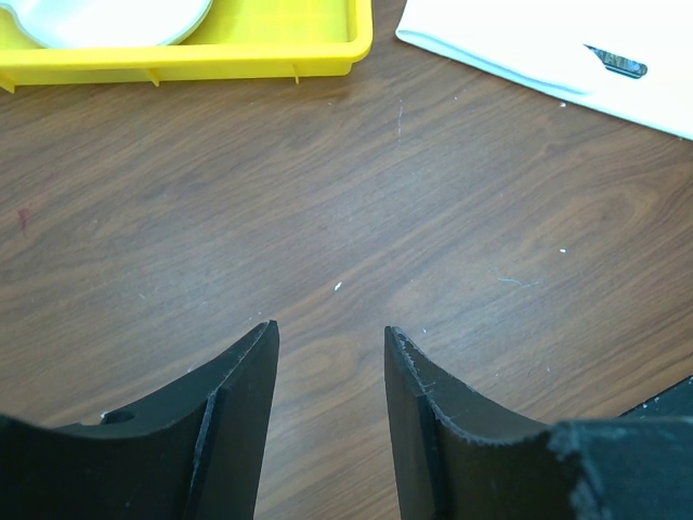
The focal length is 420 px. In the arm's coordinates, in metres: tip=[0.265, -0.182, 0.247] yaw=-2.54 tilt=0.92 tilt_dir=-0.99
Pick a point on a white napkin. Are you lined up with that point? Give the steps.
White napkin: pixel (527, 42)
Where the gripper would land if lowered straight down: (333, 311)
Gap right in the image ≈ 0.180 m
Gap up in the image ≈ 0.249 m
Image right, in the arm's axes = (cos(yaw), sin(yaw)) = (cos(-2.54), sin(-2.54)) = (-0.824, -0.566)
Image up, in the arm's axes = (-sin(yaw), cos(yaw)) = (0.566, -0.824)
Move = gap right · image right + gap up · image up = 0.180 · (-0.824, -0.566) + 0.249 · (0.566, -0.824) = (-0.007, -0.307) m
Goal = tip + move = (0.265, -0.182) + (-0.007, -0.307) = (0.258, -0.489) m
Length of the move = √((-0.007)² + (-0.307)²) = 0.307 m
Lined up (within 0.02 m)? 0.307 ≥ 0.02, so no
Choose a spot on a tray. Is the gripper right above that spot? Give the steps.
Tray: pixel (326, 35)
Where the gripper would land if lowered straight down: (333, 311)
Gap right in the image ≈ -0.008 m
Gap up in the image ≈ 0.255 m
Image right, in the arm's axes = (cos(yaw), sin(yaw)) = (cos(-2.54), sin(-2.54)) = (-0.824, -0.566)
Image up, in the arm's axes = (-sin(yaw), cos(yaw)) = (0.566, -0.824)
Move = gap right · image right + gap up · image up = -0.008 · (-0.824, -0.566) + 0.255 · (0.566, -0.824) = (0.151, -0.206) m
Goal = tip + move = (0.265, -0.182) + (0.151, -0.206) = (0.416, -0.388) m
Length of the move = √(0.151² + (-0.206)²) = 0.255 m
Lined up (within 0.02 m)? 0.255 ≥ 0.02, so no
